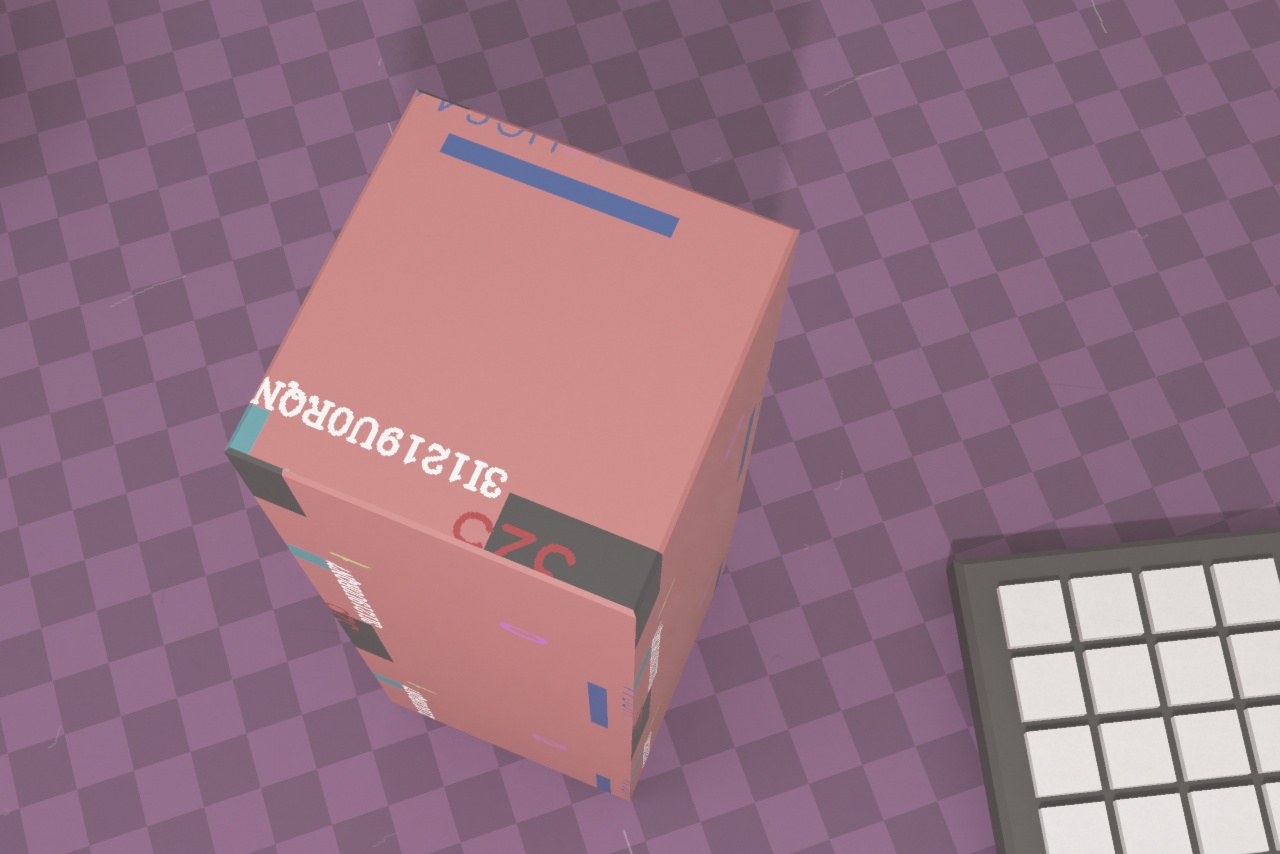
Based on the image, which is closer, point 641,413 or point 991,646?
point 641,413

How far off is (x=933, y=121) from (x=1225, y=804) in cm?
21.3

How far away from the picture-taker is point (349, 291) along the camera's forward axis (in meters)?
0.26

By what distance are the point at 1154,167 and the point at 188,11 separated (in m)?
0.30

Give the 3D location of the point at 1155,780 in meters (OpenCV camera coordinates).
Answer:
(0.129, 0.088, 0.411)

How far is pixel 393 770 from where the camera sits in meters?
0.43

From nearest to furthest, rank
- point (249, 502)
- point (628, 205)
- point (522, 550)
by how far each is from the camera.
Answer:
point (522, 550)
point (628, 205)
point (249, 502)

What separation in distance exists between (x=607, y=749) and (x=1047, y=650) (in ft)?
0.43

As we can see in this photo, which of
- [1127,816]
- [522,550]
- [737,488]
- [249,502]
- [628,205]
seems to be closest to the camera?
[522,550]

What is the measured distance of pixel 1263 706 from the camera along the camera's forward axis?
1.380 ft

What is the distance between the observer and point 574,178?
26.5cm

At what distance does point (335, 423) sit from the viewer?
25.0cm

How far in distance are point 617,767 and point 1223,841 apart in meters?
0.15

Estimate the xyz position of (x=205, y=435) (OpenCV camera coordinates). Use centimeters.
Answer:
(-12.1, 0.2, 45.8)

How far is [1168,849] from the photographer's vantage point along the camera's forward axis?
0.41 metres

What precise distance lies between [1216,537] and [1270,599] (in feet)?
0.07

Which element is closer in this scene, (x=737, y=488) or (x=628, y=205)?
(x=628, y=205)

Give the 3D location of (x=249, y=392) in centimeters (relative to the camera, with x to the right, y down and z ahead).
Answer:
(-11.0, -1.0, 46.3)

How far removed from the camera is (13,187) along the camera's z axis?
48.5 centimetres

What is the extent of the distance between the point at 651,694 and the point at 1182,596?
16.2 cm

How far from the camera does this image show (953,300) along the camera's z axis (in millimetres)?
475

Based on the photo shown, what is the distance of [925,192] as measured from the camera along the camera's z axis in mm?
487

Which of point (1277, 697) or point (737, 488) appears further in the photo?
point (1277, 697)
